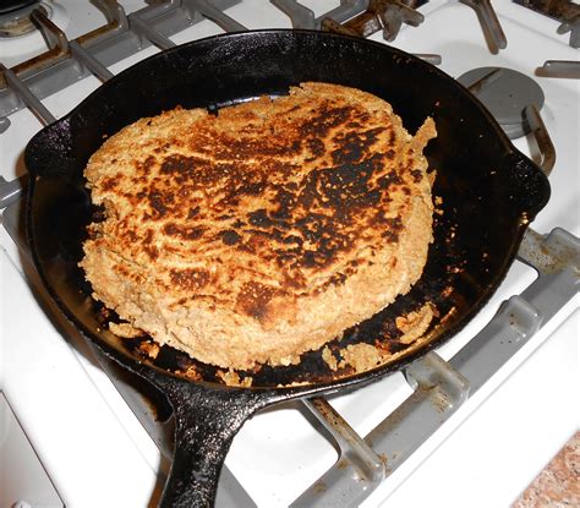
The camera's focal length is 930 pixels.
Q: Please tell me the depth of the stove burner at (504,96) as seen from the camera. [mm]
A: 609
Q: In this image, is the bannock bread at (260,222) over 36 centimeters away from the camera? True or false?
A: True.
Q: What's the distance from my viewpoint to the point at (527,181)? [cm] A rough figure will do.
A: 49
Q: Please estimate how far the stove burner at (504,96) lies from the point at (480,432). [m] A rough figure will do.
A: 0.24
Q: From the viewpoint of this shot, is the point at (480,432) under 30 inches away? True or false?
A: True.
